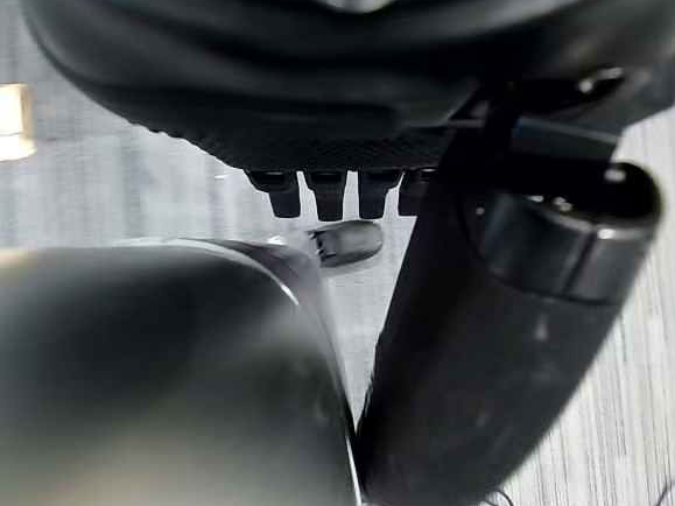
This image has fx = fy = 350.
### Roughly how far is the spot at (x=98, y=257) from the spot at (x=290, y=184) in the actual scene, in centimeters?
They're about 7.0 centimeters apart.

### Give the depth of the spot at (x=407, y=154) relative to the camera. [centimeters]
Approximately 7.0 centimeters.

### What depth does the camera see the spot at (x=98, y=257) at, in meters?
Looks like 0.089 meters.

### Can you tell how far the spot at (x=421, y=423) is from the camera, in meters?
0.061 meters or so.

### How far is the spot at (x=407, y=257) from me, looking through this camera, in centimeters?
About 5.9 centimeters from the camera.

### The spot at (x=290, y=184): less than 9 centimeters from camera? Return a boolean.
false

